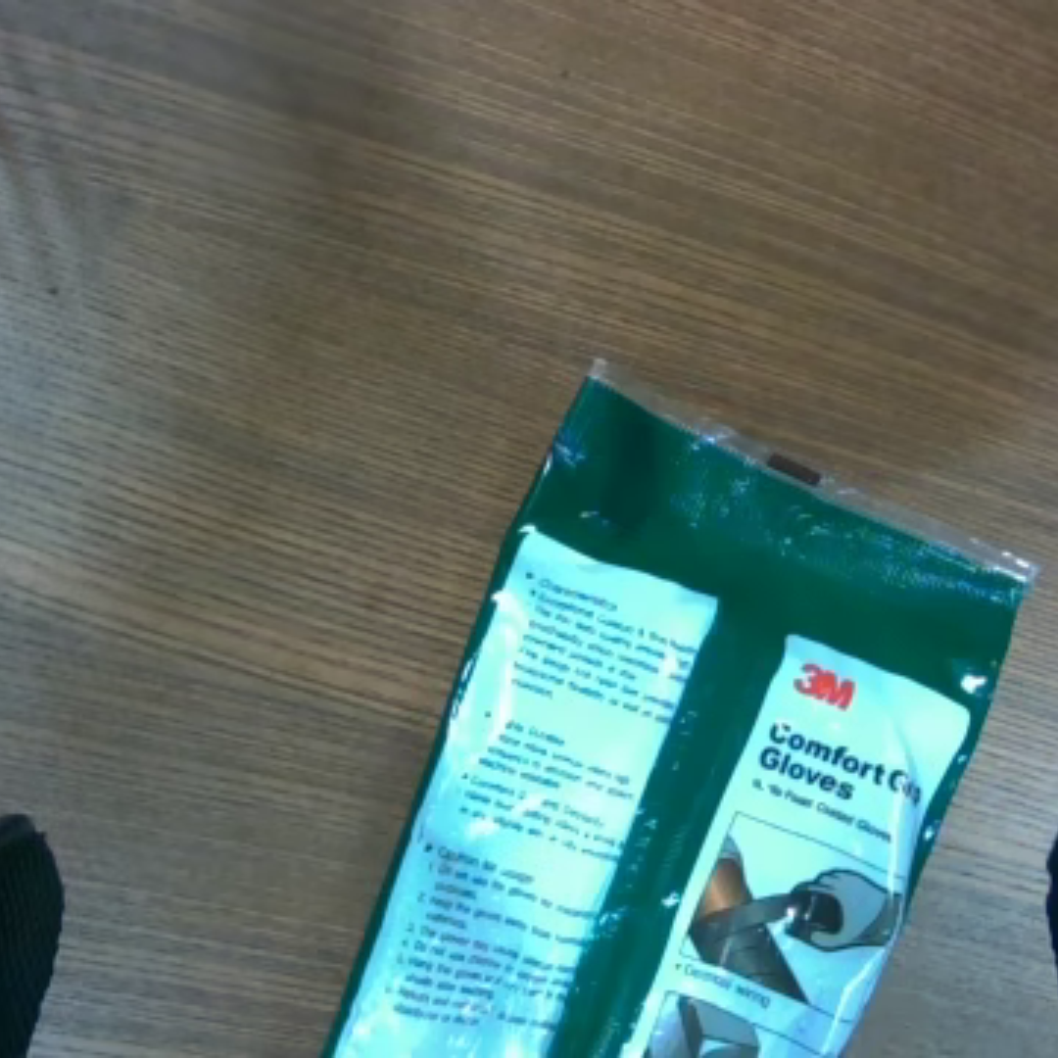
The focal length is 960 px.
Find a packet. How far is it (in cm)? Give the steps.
Pixel: (739, 645)
Endpoints: (449, 703), (920, 871)
Span in the image = sqrt((920 - 449)^2 + (871 - 703)^2) = 500 px
True span: about 13.0 cm
Depth = focal length * true span / span in the image = 960 * 13.0 / 500 = 25.0 cm
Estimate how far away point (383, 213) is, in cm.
24.2
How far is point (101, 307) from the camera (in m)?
0.227
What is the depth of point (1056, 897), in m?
0.093
